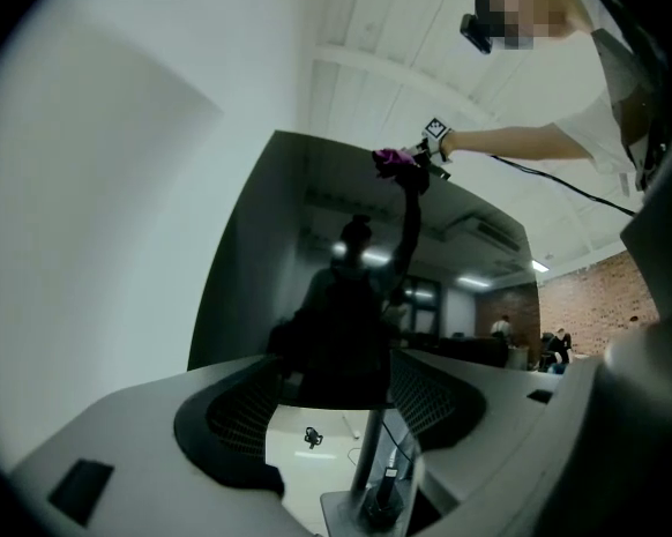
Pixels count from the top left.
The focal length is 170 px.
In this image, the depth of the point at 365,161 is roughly 46.6 cm.
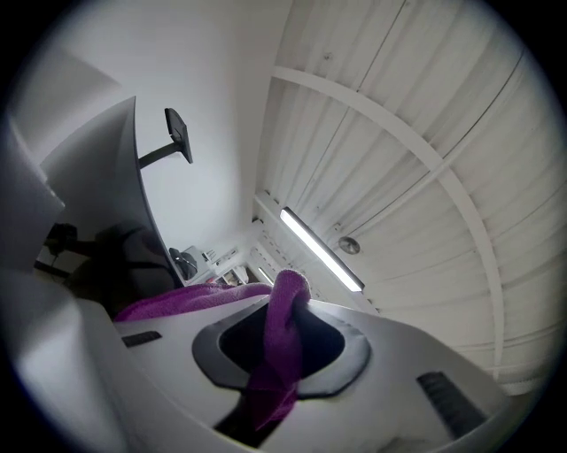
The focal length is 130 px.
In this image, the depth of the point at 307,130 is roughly 111.4 cm.
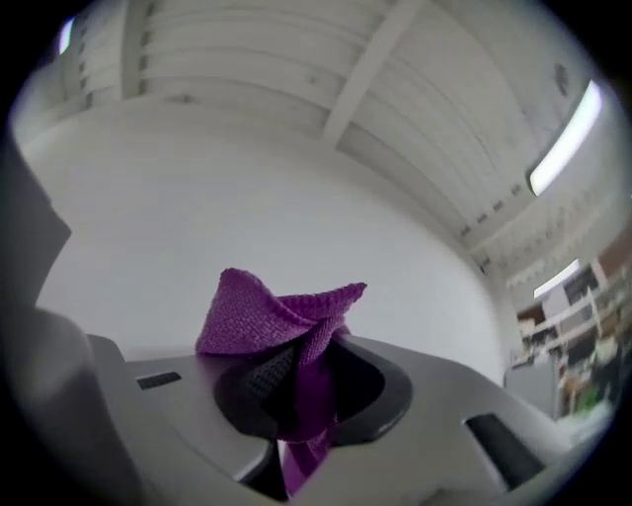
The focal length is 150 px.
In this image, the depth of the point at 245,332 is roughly 8.0 cm.
